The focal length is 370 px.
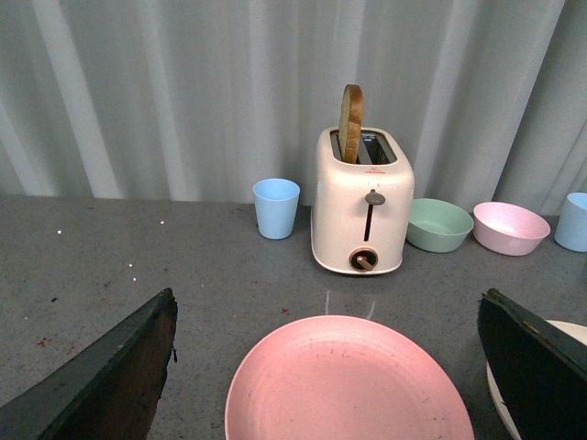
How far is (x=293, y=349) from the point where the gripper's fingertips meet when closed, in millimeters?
348

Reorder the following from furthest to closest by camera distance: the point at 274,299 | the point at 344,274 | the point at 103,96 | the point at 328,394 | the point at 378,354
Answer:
1. the point at 103,96
2. the point at 344,274
3. the point at 274,299
4. the point at 378,354
5. the point at 328,394

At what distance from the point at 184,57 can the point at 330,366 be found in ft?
1.726

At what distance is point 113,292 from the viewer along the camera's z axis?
1.646ft

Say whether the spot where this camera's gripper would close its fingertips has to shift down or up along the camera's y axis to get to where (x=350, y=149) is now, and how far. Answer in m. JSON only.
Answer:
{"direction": "up", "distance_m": 0.129}

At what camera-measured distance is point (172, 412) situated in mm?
362

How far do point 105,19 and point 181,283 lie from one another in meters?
0.438

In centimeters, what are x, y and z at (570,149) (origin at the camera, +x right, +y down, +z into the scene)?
(49.8, -13.6, 65.2)

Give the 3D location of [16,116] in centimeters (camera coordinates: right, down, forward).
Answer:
(-49.0, -19.2, 64.2)

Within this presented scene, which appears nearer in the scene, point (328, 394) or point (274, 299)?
point (328, 394)

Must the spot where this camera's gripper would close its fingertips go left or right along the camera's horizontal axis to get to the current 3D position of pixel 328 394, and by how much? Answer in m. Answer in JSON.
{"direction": "right", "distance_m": 0.029}

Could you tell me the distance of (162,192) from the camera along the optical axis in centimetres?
74.9

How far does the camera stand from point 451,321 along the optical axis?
0.483m

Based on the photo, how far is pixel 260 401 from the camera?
37.4cm

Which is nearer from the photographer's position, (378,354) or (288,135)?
(378,354)

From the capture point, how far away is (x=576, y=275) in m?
0.576

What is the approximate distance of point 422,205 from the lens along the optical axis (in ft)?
2.285

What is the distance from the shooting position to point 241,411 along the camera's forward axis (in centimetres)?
35.6

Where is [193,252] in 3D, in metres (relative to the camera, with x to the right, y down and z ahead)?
(-0.161, 0.044, 0.589)

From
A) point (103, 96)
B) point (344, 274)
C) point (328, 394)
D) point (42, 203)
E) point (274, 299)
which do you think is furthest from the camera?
point (42, 203)

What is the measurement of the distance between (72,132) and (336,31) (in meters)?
0.504

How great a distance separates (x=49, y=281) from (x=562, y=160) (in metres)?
0.876

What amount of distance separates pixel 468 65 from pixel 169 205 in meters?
0.594

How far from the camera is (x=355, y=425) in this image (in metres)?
0.357

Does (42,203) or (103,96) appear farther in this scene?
(42,203)

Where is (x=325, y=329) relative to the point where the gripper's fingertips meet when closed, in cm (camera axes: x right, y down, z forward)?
(3.0, 10.4, 33.9)

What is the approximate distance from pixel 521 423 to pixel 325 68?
61.1 cm
